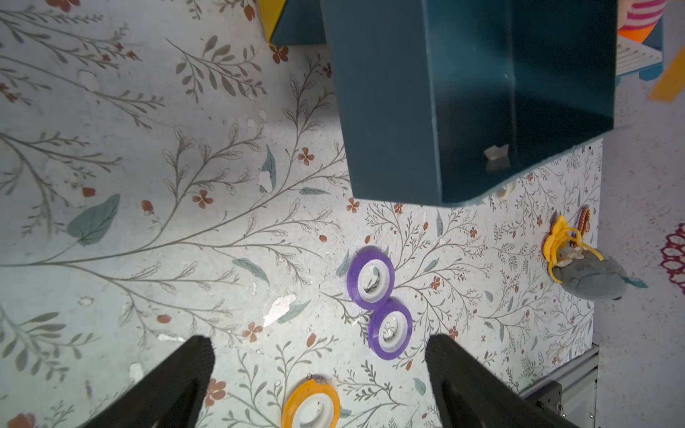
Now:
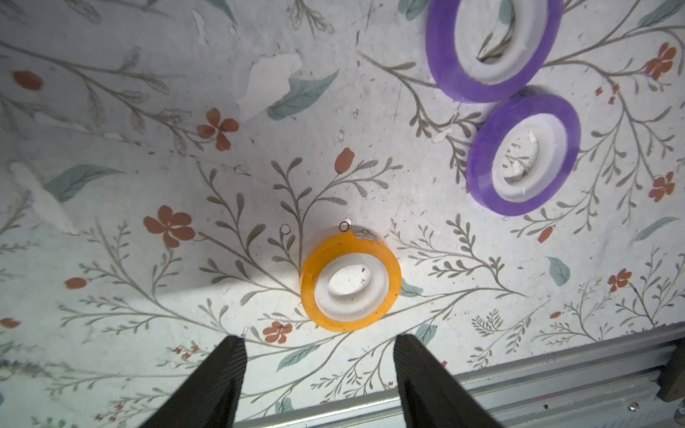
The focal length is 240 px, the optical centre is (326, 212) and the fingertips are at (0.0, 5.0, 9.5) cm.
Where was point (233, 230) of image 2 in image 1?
[248, 388]
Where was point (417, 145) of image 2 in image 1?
[345, 328]
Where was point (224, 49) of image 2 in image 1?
[262, 295]
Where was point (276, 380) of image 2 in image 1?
out of view
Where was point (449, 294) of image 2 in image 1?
[366, 411]
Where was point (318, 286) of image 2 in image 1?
[294, 421]
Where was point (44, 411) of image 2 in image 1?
out of view
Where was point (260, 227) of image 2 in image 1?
[264, 383]
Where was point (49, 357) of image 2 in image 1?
out of view
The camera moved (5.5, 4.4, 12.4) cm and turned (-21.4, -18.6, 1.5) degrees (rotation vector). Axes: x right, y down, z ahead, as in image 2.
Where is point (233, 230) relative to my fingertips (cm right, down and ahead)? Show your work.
Match in image 1: (248, 388)
Lens distortion: small
Corrected for the turn = (248, 388) rotated by (21.4, 18.6, -1.5) degrees = (338, 272)
Shift in x = 338 - 233 = 105 px
Pixels from centre = 338 - 326 = 12 px
Depth = (focal length * move right - pixels from centre * move ahead) / shift = (240 * 5.5 - 12 * 12.4) / 105 = (1320 - 148.8) / 105 = 1171.2 / 105 = 11.2 cm
Right of the camera = (x - centre x) * depth / focal length = (233 - 326) * 11.2 / 240 = -4.3 cm
Down from the camera = (y - centre y) * depth / focal length = (230 - 212) * 11.2 / 240 = 0.8 cm
From the fingertips = (right, down, depth) - fingertips = (-4.3, 0.8, 11.2) - (0.0, 5.0, 9.5) = (-4.3, -4.2, 1.7) cm
Between the fingers? no
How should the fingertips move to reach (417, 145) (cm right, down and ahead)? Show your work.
Match in image 1: (345, 328)
Lens distortion: small, but non-square pixels can throw off triangulation
Depth by eye: about 11.3 cm
Right of the camera: about 4.3 cm
Down from the camera: about -2.9 cm
From the fingertips = (right, down, depth) - fingertips = (4.3, -2.9, 11.3) - (0.0, 5.0, 9.5) = (4.3, -7.9, 1.8) cm
Between the fingers? no
